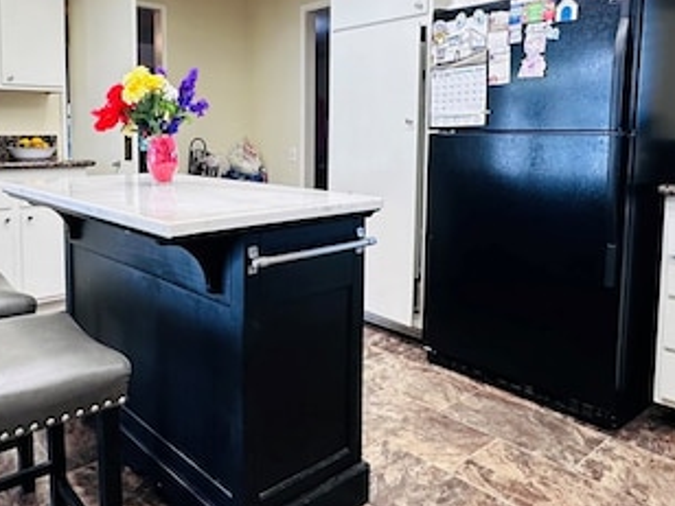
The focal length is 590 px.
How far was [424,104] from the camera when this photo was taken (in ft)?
10.3

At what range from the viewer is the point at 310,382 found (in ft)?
5.64

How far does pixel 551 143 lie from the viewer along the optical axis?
8.11 feet

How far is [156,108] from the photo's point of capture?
6.27 ft

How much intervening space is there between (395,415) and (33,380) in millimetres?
1654

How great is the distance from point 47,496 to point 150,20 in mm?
3759

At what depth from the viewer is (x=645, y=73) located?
234 cm

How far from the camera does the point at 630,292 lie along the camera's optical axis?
2.49 meters

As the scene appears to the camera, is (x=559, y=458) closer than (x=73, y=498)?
No

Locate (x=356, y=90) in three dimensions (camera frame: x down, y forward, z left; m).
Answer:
(-0.96, 3.37, -0.09)

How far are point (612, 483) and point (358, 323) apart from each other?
1.05m

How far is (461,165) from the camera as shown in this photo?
109 inches

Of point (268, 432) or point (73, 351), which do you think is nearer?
point (73, 351)

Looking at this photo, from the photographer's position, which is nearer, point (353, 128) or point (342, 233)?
point (342, 233)

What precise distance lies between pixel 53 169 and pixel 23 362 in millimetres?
2485

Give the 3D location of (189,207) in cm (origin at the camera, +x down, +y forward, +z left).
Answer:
(-12, 144, 38)

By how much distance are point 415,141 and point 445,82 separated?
479 millimetres

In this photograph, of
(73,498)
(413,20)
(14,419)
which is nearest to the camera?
(14,419)

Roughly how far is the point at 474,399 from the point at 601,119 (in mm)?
1266

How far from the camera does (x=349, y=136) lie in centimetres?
345

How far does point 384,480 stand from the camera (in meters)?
2.11

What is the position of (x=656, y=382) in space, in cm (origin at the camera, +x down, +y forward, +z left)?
(47, 261, -120)

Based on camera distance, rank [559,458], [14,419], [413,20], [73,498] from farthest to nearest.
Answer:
1. [413,20]
2. [559,458]
3. [73,498]
4. [14,419]
